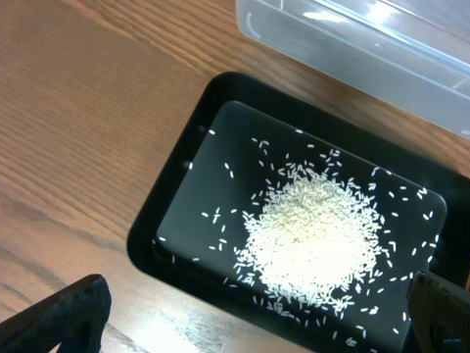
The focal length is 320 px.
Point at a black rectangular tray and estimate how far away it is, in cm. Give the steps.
Pixel: (275, 114)
Endpoints: (168, 162), (407, 272)
Apparent size = √((407 − 168)² + (272 − 162)²) = 263 px
Real size ≈ 24.5 cm
Depth = focal length × real size ÷ apparent size = 320 × 24.5 ÷ 263 = 29.8 cm
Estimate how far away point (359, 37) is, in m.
0.25
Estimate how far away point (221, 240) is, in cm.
29.2
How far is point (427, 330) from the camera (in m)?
0.09
